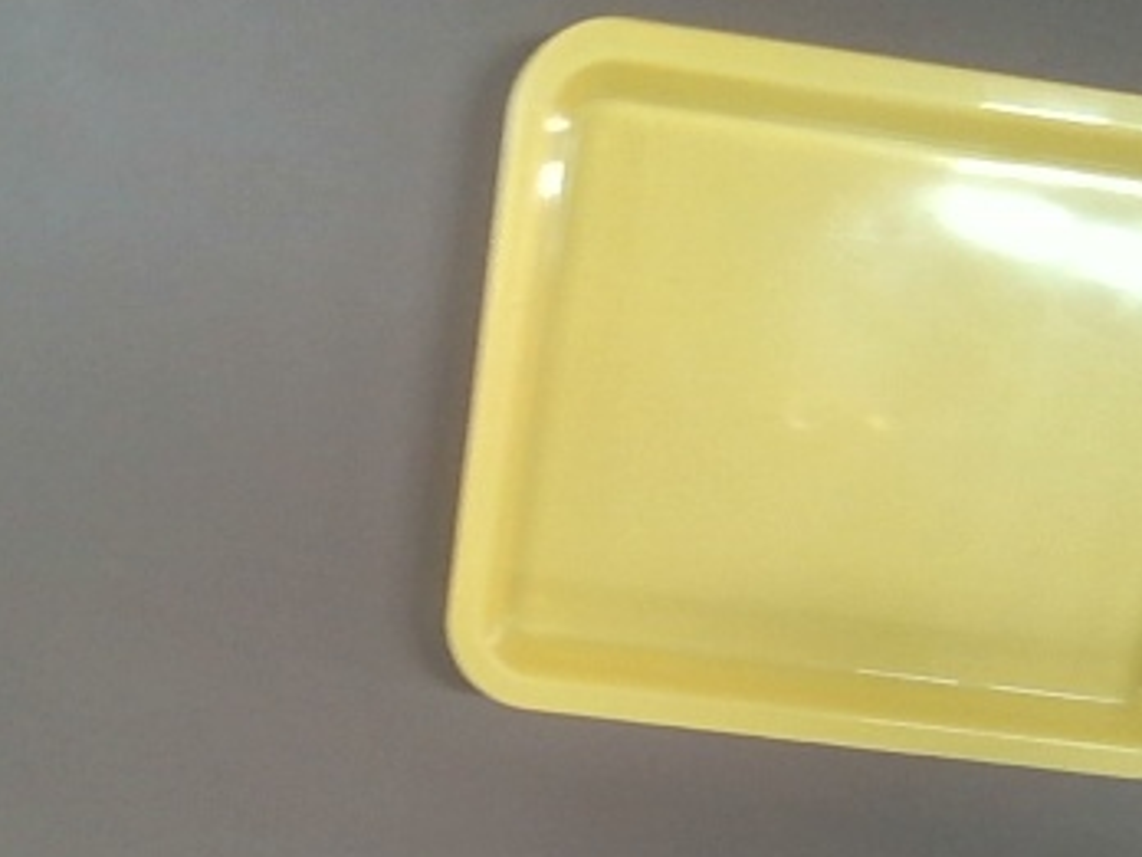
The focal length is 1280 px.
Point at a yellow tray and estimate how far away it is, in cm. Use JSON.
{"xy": [910, 103], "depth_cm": 46.9}
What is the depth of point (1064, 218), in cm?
50.3
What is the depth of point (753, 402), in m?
0.52
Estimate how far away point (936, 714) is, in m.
0.54
